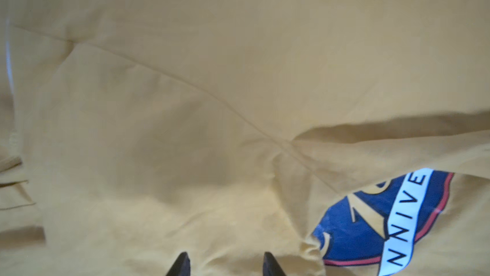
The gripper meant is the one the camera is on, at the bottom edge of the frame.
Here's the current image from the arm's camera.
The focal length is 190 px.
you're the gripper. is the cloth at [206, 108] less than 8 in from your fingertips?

Yes

